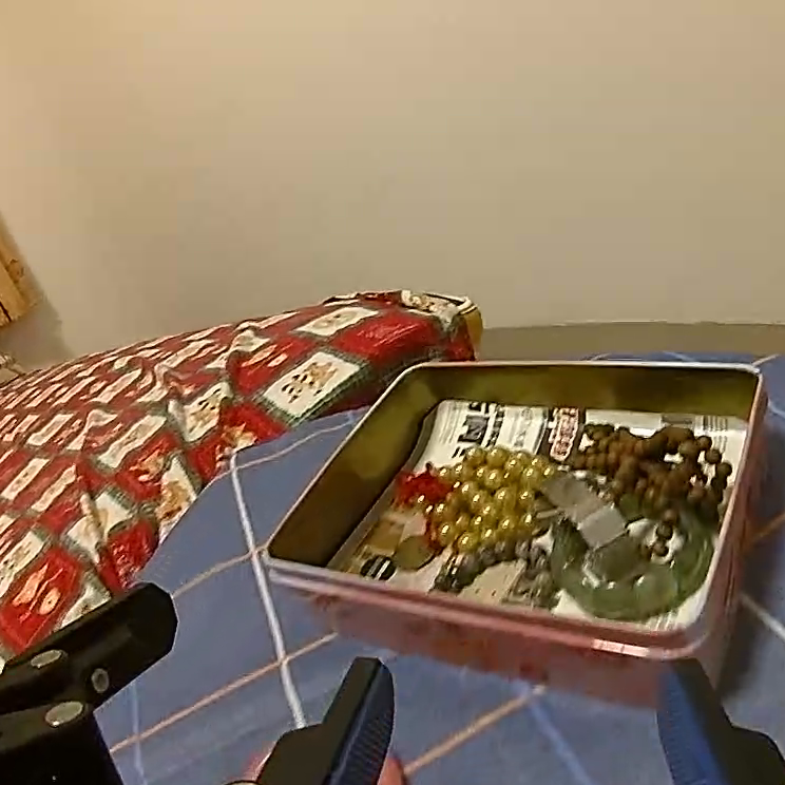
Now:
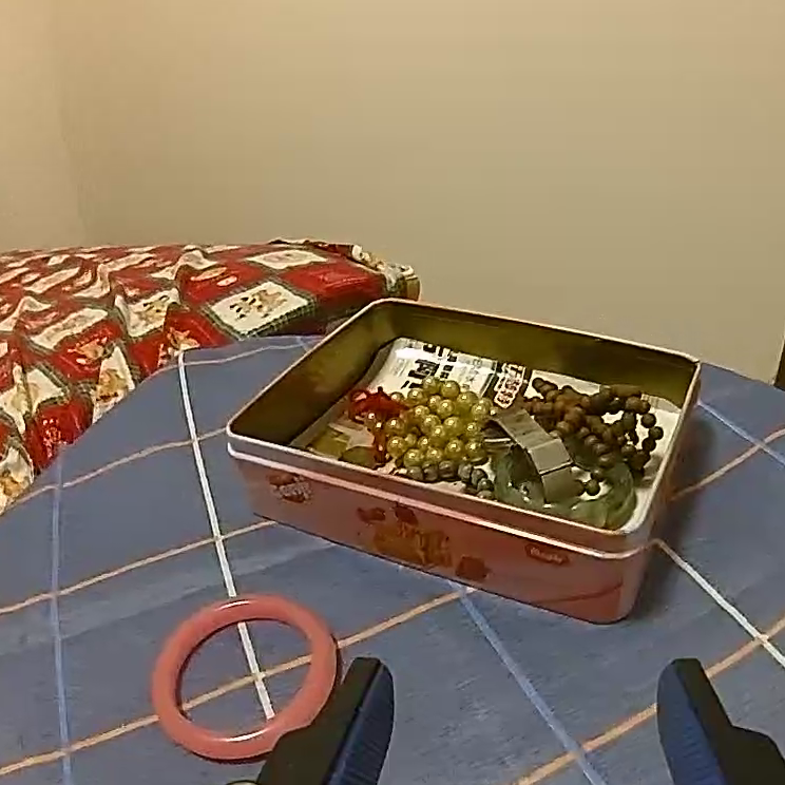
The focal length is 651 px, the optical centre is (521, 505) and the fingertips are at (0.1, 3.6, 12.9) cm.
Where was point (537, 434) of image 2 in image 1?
[587, 501]
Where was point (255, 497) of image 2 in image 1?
[315, 611]
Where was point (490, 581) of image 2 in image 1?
[555, 681]
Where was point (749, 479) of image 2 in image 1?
out of view
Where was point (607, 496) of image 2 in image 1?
[676, 558]
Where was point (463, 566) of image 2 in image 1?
[525, 668]
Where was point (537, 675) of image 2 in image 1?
out of view
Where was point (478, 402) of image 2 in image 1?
[530, 464]
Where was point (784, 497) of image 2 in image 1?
out of view
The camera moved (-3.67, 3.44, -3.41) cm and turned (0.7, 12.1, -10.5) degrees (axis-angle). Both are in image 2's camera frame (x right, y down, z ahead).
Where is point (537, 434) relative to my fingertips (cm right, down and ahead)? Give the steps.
Match in image 1: (587, 501)
Lens distortion: small
With the camera's turn undone = (587, 501) rotated by (-0.7, -12.1, 10.5) degrees = (449, 508)
Shift in x = 449 - 537 = -88 px
Pixels from centre = 449 - 521 = -72 px
Depth = (focal length * move right - pixels from centre * move ahead) / shift = (651 * (-3.67) - (-72) * (-3.41)) / (-88) = (-2389.17 - 245.52) / (-88) = -2634.69 / (-88) = 29.9 cm
Right of the camera = (x - centre x) * depth / focal length = (537 - 521) * 29.9 / 651 = 0.7 cm
Down from the camera = (y - centre y) * depth / focal length = (434 - 505) * 29.9 / 651 = -3.3 cm
From the fingertips = (right, down, depth) - fingertips = (0.7, -3.3, 29.9) - (0.1, 3.6, 12.9) = (0.6, -6.9, 17.0) cm
Between the fingers? no
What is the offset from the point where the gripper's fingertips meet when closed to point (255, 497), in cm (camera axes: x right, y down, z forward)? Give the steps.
Match in image 1: (315, 611)
Lens distortion: noticeable, but triangulation still works here
With the camera's turn undone = (315, 611) rotated by (-0.7, -12.1, 10.5) degrees = (131, 573)
Shift in x = 131 - 255 = -124 px
Pixels from centre = 131 - 521 = -390 px
Depth = (focal length * move right - pixels from centre * move ahead) / shift = (651 * (-3.67) - (-390) * (-3.41)) / (-124) = (-2389.17 - 1329.9) / (-124) = -3719.07 / (-124) = 30.0 cm
Right of the camera ~ -13.0 cm
Down from the camera ~ -0.4 cm
From the fingertips = (right, down, depth) - fingertips = (-13.0, -0.4, 30.0) - (0.1, 3.6, 12.9) = (-13.1, -4.0, 17.1) cm
Between the fingers? no
